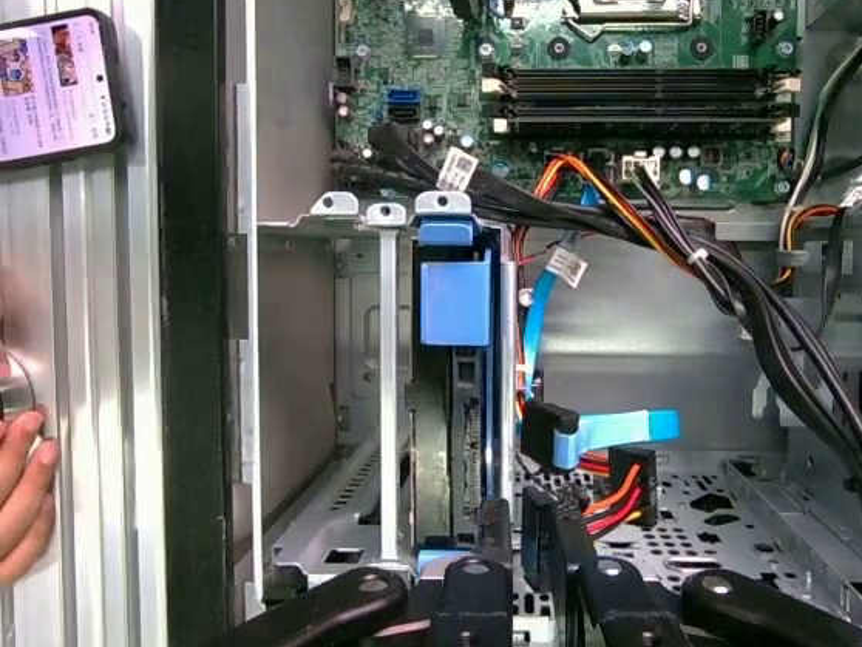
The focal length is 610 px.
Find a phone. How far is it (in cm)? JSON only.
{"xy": [64, 107], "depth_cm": 34.1}
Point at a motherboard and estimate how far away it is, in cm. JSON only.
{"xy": [620, 37], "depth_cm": 32.1}
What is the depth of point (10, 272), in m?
0.360
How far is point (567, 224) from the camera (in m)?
0.274
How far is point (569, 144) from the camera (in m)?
0.322
